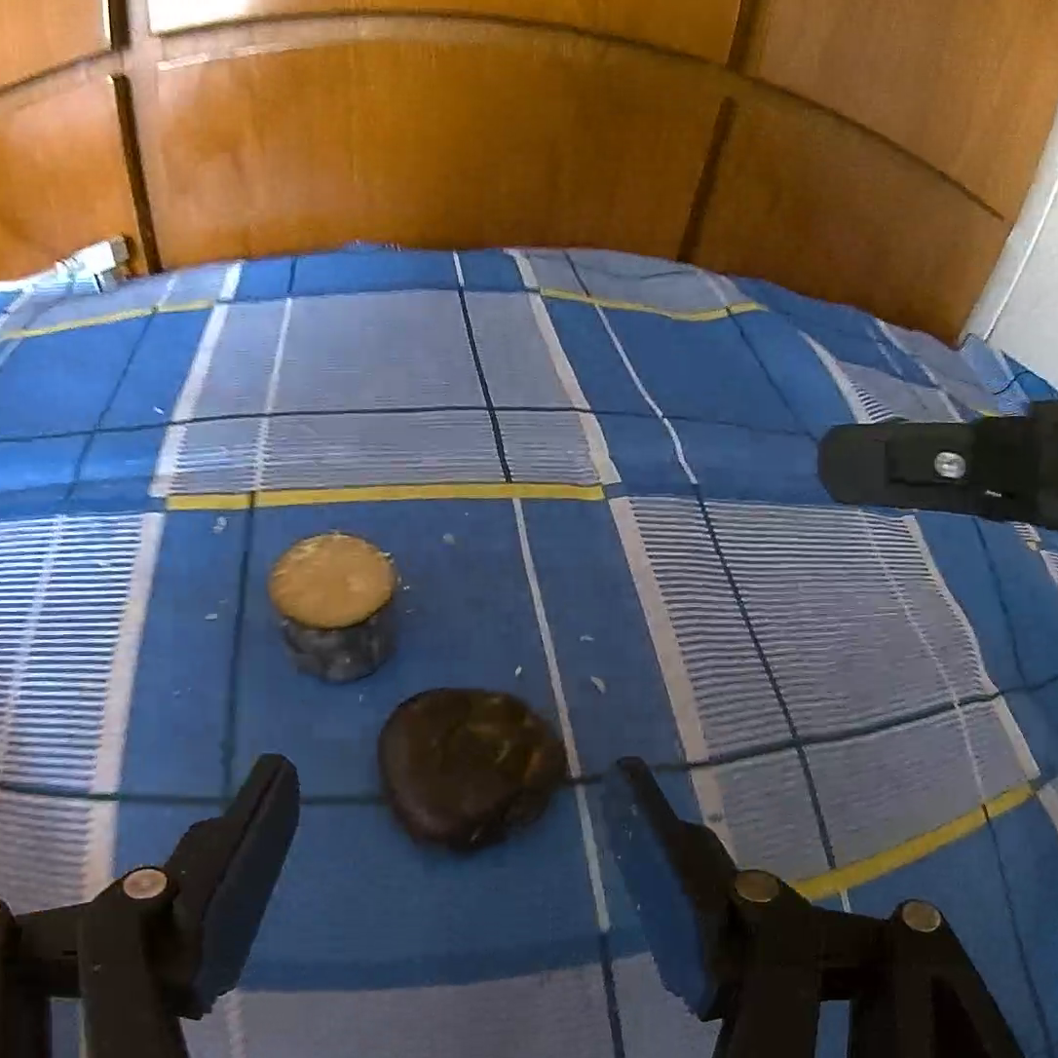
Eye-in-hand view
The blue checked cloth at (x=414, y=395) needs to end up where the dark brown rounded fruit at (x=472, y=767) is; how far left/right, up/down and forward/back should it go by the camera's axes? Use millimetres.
20 millimeters to the right, 128 millimeters down, 108 millimeters back
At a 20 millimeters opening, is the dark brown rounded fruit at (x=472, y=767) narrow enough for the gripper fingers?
nope
